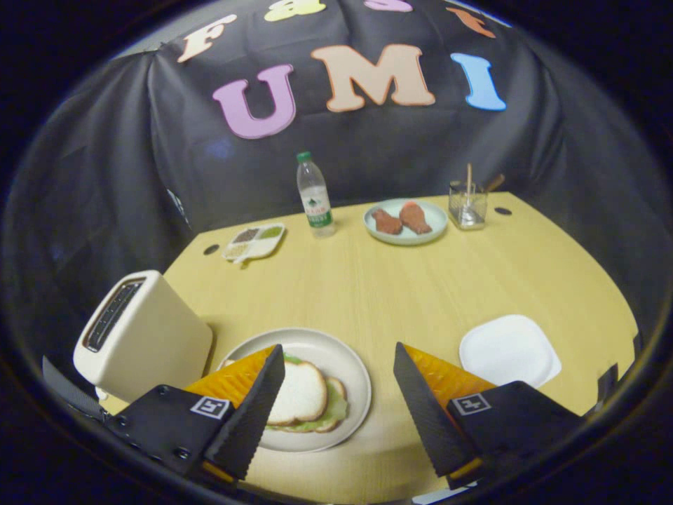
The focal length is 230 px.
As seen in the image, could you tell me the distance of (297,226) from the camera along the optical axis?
694mm

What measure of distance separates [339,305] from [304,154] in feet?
1.214

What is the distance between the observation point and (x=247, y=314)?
381 mm

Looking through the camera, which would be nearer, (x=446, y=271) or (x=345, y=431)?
(x=345, y=431)

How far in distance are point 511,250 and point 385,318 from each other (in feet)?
1.192

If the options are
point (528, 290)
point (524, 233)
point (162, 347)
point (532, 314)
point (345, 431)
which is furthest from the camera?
point (524, 233)

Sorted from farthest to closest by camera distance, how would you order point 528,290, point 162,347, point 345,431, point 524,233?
point 524,233, point 528,290, point 162,347, point 345,431

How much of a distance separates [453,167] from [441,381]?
2.739 ft

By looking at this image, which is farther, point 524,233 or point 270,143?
point 270,143

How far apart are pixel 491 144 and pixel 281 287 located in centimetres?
88.0

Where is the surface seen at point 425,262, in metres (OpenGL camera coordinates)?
(0.181, -0.023, -0.441)

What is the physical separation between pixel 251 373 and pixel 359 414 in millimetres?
180

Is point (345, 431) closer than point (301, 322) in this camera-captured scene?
Yes

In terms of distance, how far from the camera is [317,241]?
1.914ft

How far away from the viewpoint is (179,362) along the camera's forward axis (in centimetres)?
22.1

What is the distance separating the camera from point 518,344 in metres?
0.223

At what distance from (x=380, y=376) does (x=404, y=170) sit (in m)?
0.729

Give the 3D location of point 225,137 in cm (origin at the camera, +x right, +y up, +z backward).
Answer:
(-41.6, 49.6, -68.2)

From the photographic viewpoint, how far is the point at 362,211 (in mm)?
726

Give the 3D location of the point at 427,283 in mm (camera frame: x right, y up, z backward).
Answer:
(164, -62, -387)

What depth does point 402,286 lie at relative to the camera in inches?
15.39

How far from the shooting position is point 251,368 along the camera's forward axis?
0.105 m

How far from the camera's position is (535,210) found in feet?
1.863
